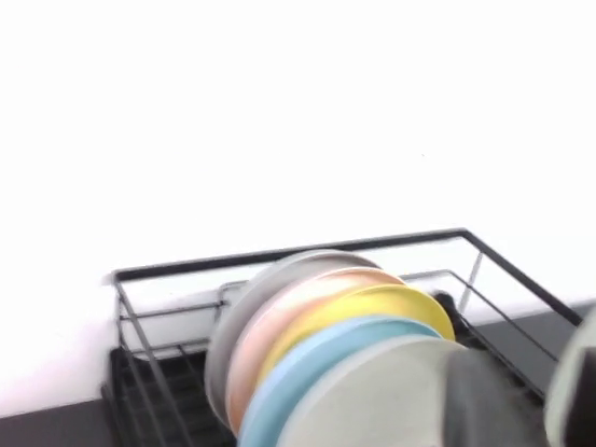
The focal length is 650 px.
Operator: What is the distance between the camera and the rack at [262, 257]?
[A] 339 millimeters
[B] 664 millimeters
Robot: B
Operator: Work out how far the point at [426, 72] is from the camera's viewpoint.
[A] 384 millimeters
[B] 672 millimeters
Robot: B
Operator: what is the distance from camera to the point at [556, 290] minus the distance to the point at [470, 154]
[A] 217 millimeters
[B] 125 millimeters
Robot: A
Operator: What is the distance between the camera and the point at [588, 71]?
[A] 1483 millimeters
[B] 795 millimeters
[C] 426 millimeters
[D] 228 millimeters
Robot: B
